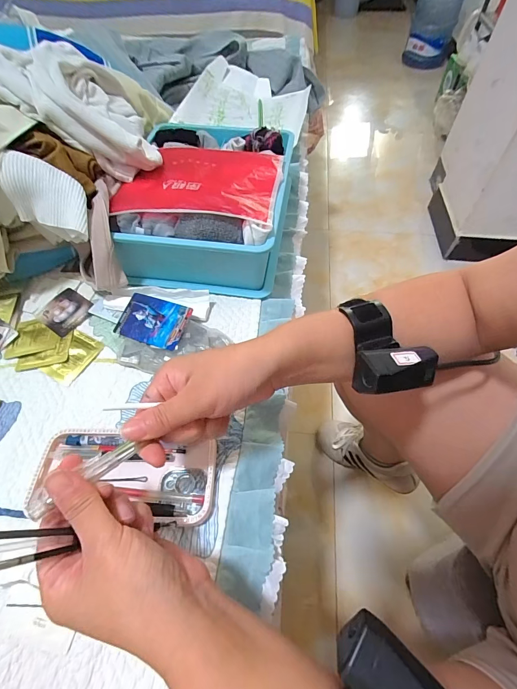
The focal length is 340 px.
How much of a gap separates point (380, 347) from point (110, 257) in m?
0.329

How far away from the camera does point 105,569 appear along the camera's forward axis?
185mm

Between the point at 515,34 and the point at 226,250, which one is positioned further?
the point at 515,34

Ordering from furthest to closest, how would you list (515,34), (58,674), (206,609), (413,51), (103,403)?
(413,51) > (515,34) > (103,403) > (58,674) > (206,609)

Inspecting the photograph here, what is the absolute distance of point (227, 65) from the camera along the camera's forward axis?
76.7cm

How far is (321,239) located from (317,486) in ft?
2.719

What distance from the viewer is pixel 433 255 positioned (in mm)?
1186

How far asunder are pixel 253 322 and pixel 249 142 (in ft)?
1.006

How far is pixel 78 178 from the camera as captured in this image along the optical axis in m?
0.414

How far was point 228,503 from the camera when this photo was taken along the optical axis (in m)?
0.311

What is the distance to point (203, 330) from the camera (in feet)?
1.339

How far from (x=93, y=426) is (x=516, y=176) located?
3.704 feet

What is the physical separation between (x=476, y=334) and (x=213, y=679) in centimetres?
31.1

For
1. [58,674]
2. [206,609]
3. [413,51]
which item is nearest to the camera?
[206,609]

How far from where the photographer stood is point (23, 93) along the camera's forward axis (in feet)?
1.329

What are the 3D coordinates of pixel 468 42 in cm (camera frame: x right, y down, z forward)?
(86.5, -124.4, 140.0)

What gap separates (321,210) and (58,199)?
1079mm

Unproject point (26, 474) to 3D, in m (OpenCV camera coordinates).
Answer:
(-0.230, 0.129, 0.334)

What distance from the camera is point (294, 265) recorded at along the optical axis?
51.5cm

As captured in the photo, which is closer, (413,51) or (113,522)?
(113,522)

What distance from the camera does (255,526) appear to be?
30.7cm

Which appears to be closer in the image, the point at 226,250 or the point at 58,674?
the point at 58,674

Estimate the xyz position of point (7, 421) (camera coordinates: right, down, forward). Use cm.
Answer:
(-27.5, 8.4, 36.9)
